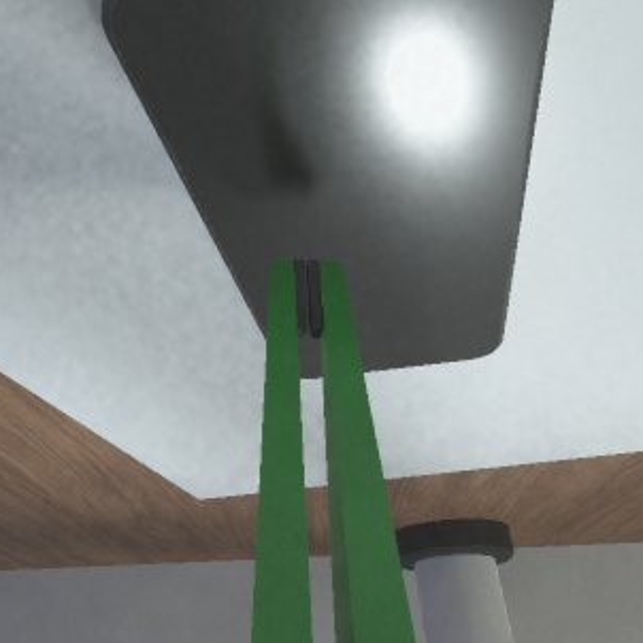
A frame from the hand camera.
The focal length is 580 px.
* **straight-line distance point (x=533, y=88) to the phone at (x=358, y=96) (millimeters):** 33
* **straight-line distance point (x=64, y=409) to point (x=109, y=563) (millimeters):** 354
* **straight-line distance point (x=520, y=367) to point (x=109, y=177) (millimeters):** 172
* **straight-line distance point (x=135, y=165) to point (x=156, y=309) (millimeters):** 65
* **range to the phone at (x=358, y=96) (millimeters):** 105
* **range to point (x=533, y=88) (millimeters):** 107
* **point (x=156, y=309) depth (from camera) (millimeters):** 183
